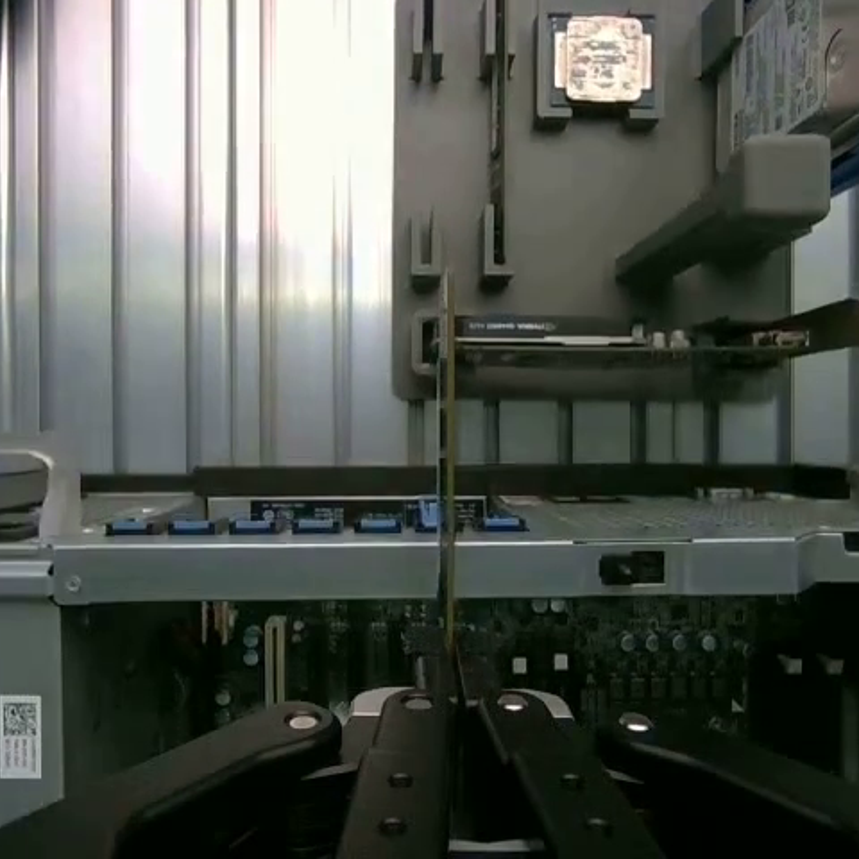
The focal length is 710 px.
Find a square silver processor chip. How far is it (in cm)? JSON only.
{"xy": [605, 52], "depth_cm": 35.4}
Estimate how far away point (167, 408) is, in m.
0.374
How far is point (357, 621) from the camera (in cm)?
36.0
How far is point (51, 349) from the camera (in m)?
0.374
